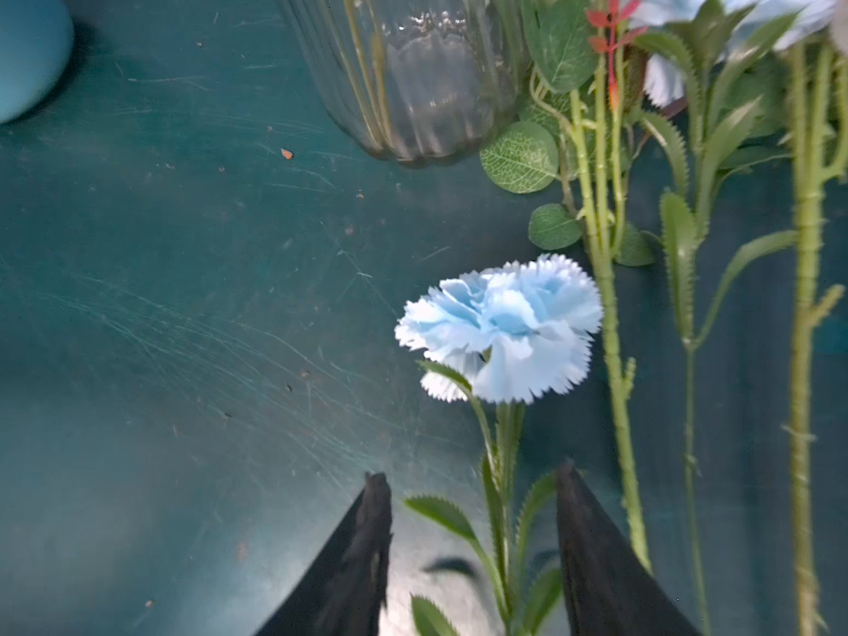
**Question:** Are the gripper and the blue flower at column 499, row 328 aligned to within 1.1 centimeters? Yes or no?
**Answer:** no

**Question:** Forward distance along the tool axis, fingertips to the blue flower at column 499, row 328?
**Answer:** ~4.0 centimeters

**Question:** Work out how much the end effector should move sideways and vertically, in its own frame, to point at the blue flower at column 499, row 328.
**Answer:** right by 1.0 centimeters; up by 2.4 centimeters

